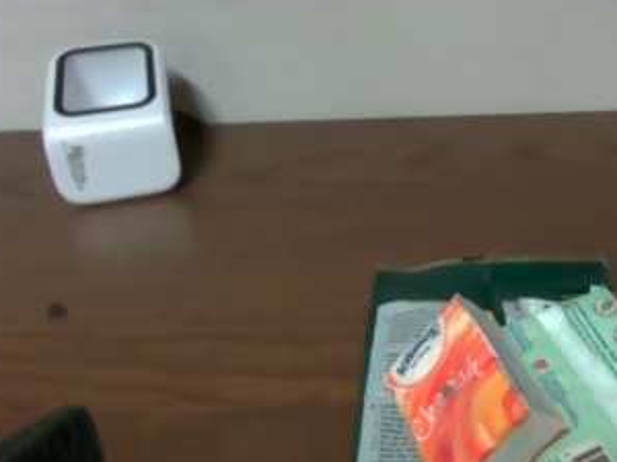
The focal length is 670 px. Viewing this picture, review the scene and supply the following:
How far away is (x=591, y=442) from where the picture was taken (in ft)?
0.786

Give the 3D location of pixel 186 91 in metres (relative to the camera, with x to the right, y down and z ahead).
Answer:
(-0.106, -0.126, 0.624)

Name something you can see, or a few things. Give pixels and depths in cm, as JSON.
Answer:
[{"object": "orange tissue pack", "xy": [472, 401], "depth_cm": 24.8}]

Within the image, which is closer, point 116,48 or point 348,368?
point 348,368

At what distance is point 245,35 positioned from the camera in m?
0.585

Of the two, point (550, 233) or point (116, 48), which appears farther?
point (116, 48)

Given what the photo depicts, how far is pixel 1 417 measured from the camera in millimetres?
352

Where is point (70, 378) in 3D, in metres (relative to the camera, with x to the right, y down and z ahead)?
(-0.119, 0.075, 0.368)

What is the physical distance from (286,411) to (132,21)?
1.313 feet

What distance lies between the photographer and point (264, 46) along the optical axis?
0.588 meters

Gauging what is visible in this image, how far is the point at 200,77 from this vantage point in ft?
2.013

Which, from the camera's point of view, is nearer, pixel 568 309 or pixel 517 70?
pixel 568 309

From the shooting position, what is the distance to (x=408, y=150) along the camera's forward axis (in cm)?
54.5

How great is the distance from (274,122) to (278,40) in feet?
0.252

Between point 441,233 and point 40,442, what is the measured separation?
1.213 ft

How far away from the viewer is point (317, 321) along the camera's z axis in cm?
38.0

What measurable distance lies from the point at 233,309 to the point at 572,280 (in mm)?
197

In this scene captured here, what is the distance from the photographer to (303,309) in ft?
1.280
